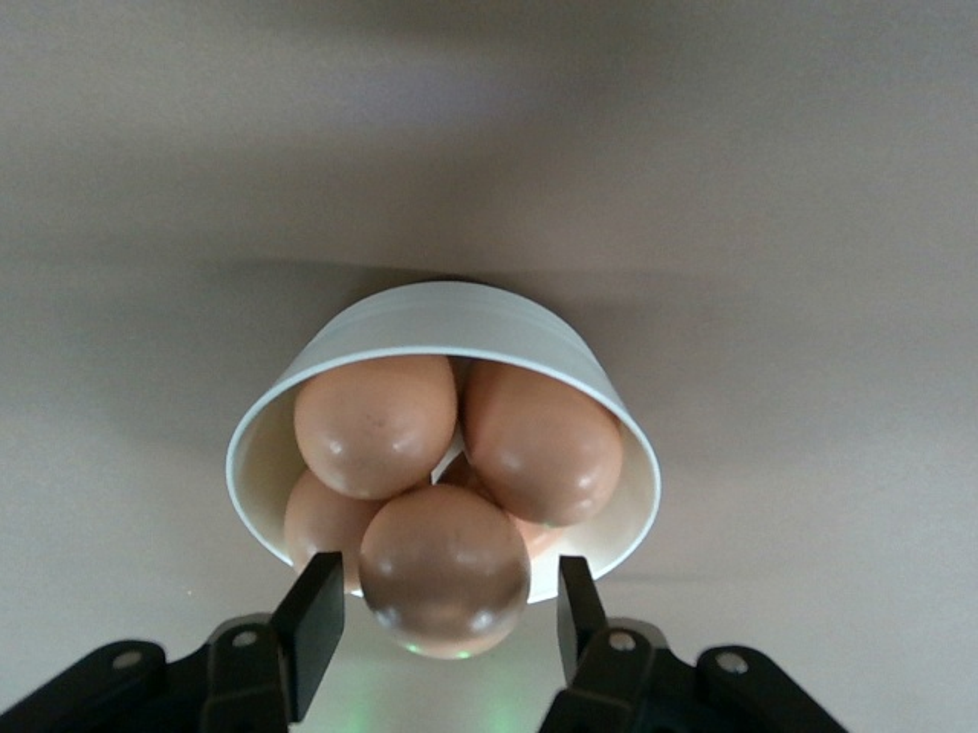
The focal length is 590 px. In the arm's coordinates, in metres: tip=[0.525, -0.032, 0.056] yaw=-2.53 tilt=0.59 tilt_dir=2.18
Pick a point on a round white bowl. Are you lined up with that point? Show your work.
Round white bowl: pixel (460, 306)
Spot straight below the gripper: (453, 584)
Offset right in the image ≈ 0.004 m
Offset up in the image ≈ 0.070 m
Image right, in the arm's axes = (cos(yaw), sin(yaw)) = (cos(-2.53), sin(-2.53)) = (-0.819, -0.574)
Image up, in the arm's axes = (-sin(yaw), cos(yaw)) = (0.574, -0.819)
Move = offset right × image right + offset up × image up = 0.004 × (-0.819, -0.574) + 0.070 × (0.574, -0.819) = (0.037, -0.060) m
Goal = tip + move = (0.525, -0.032) + (0.037, -0.060) = (0.562, -0.092) m
Length of the move = √(0.037² + (-0.060)²) = 0.070 m
Lined up (within 0.02 m)? 0.070 ≥ 0.02, so no
